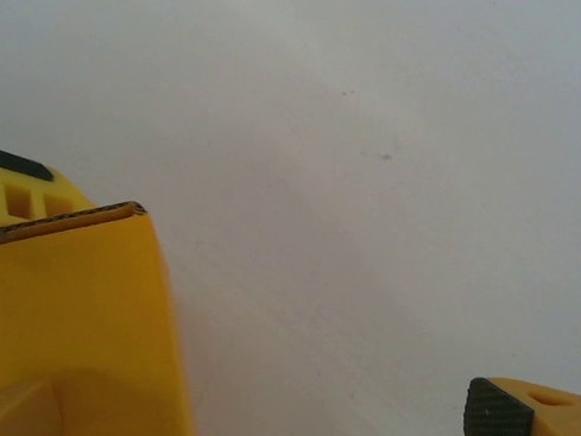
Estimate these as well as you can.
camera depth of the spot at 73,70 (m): 0.22
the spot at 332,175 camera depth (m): 0.22
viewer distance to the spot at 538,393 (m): 0.09
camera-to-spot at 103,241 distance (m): 0.10
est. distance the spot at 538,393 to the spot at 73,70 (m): 0.23
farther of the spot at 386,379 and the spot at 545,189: spot at 545,189
